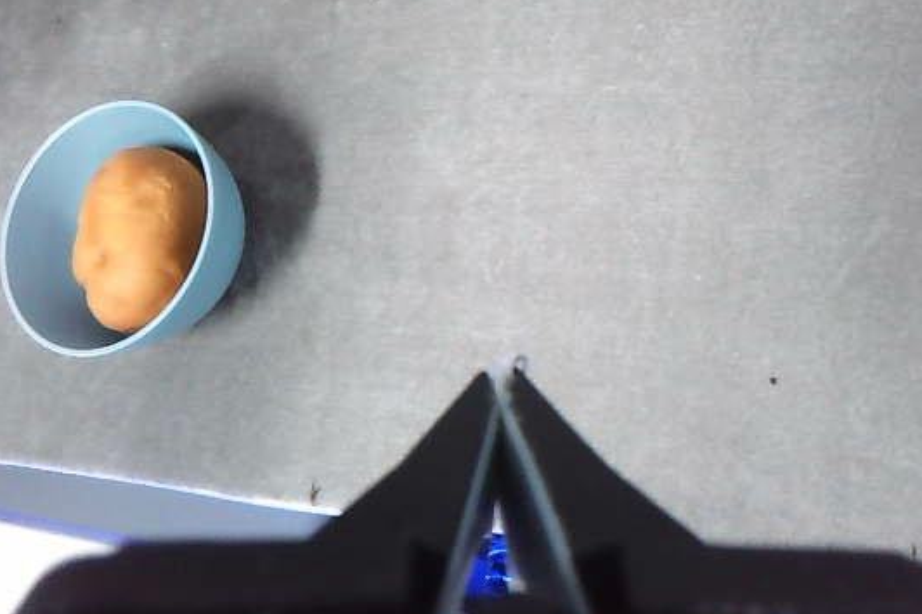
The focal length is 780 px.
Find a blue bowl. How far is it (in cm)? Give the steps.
Position in the image: (44, 292)
Edges: (1, 265), (236, 186)
Size in pixels = √((236 - 1)² + (265 - 186)²) = 248 px
True size ≈ 12.2 cm
Distance = focal length × true size / size in pixels = 780 × 12.2 / 248 = 38.4 cm
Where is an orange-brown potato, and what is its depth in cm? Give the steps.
Position in the image: (142, 210)
Edges: (106, 326), (164, 150)
Size in pixels = √((164 - 106)² + (326 - 150)²) = 185 px
True size ≈ 8.7 cm
Distance = focal length × true size / size in pixels = 780 × 8.7 / 185 = 36.7 cm
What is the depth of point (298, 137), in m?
0.407
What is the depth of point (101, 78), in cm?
45.8
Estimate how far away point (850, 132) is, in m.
0.323
